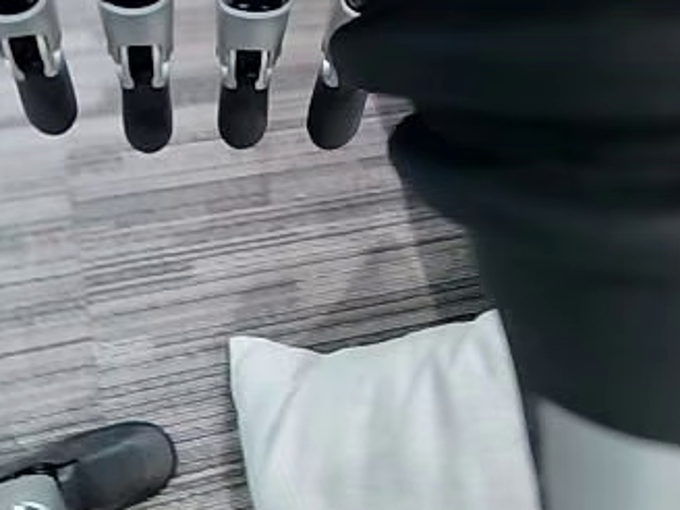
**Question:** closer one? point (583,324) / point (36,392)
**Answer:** Point (583,324).

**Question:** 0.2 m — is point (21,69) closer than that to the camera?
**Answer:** Yes.

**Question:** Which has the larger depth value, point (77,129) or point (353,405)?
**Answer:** Point (77,129).

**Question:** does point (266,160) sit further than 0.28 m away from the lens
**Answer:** Yes.

